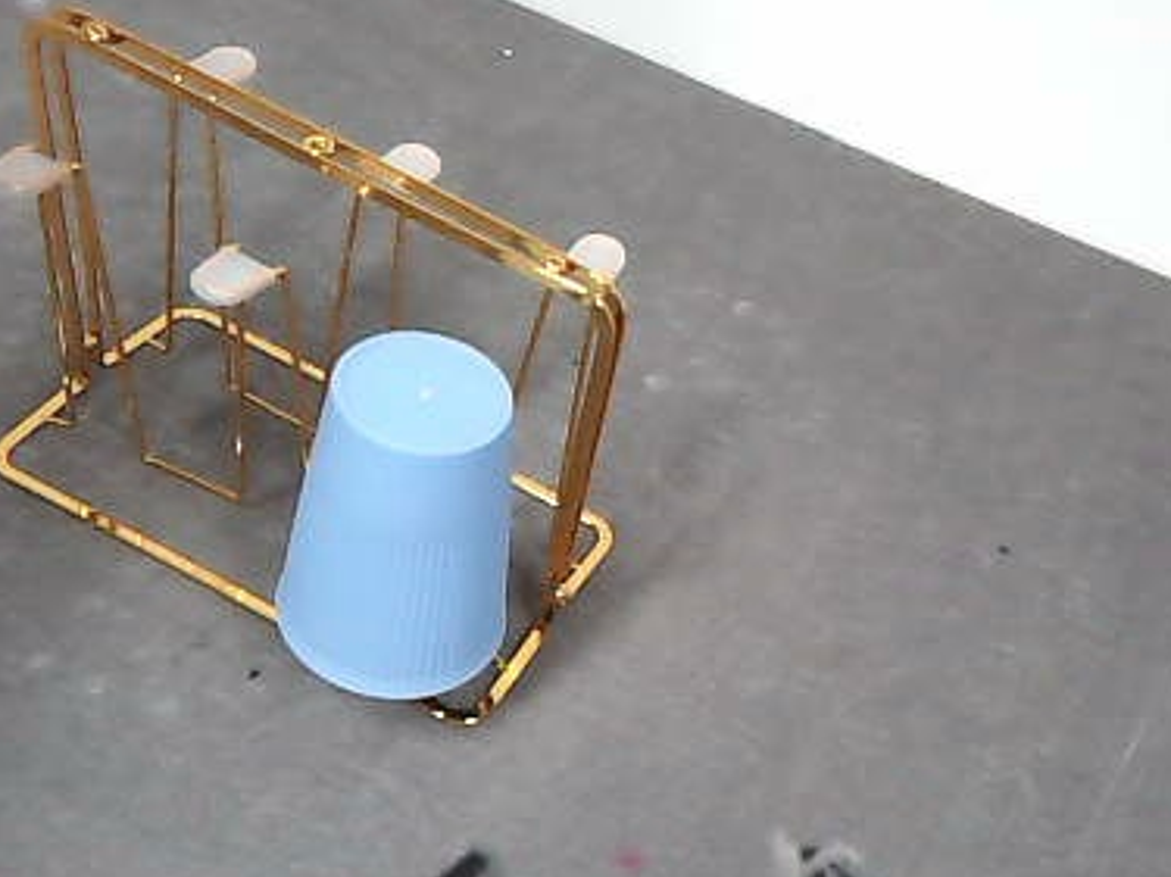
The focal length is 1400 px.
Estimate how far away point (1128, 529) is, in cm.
69.0
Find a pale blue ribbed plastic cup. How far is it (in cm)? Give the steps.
Location: (395, 585)
Edge pixels: (387, 697), (405, 333)
Apparent size = sqrt((405 - 387)^2 + (697 - 333)^2) = 364 px
Real size ≈ 12.5 cm
Distance = focal length * real size / apparent size = 1400 * 12.5 / 364 = 48.1 cm
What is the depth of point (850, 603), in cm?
61.8
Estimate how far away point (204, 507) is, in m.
0.569
